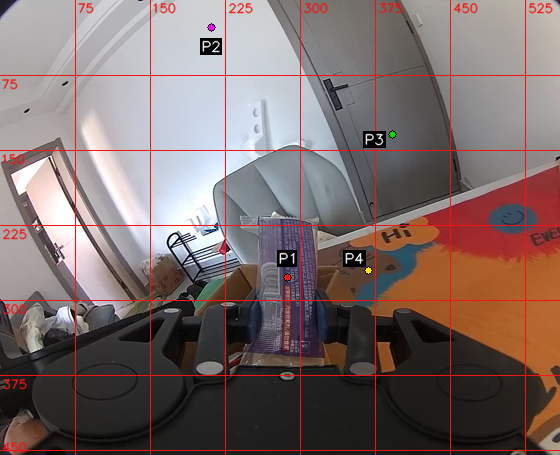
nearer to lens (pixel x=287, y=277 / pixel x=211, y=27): Pixel x=287, y=277.
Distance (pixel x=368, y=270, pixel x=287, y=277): 0.3 m.
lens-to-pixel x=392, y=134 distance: 1.7 m.
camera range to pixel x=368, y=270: 0.4 m.
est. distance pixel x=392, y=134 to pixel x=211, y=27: 1.6 m.
